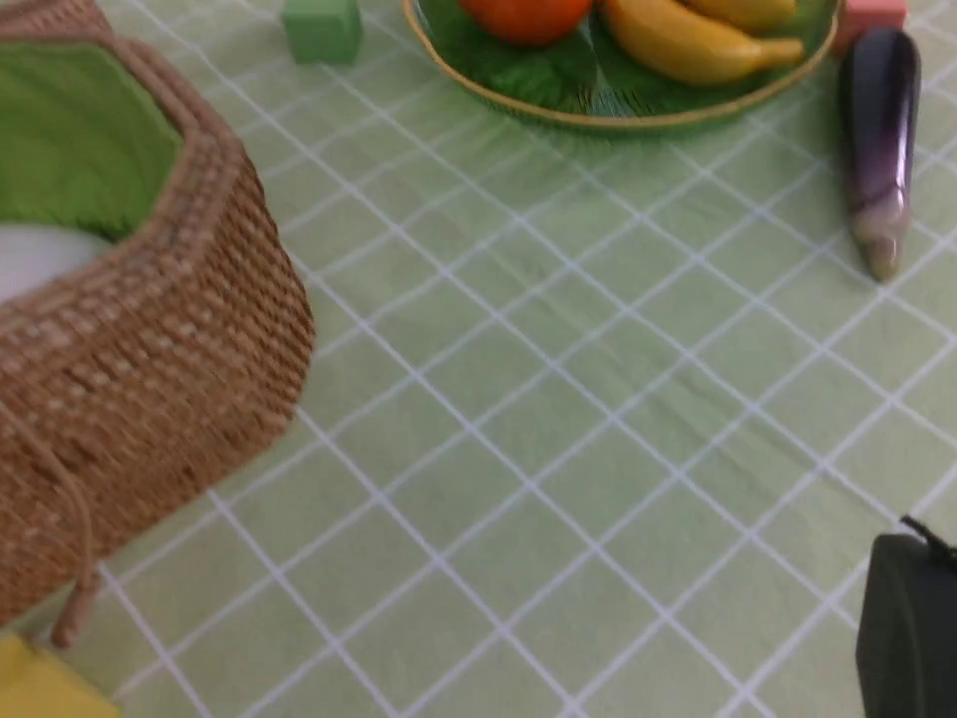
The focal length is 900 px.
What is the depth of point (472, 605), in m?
0.347
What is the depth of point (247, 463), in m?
0.375
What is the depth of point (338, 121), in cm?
48.0
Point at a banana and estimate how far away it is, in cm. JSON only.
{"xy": [687, 46], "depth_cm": 45.7}
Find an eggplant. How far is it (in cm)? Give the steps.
Position in the image: (882, 58)
Edge pixels: (844, 155), (912, 155)
Size in the image = 912 - 844 = 68 px
Physical size ≈ 3.1 cm
Depth = focal length * physical size / size in the image = 900 * 3.1 / 68 = 41.0 cm
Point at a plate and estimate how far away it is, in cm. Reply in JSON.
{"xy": [576, 86], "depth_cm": 48.6}
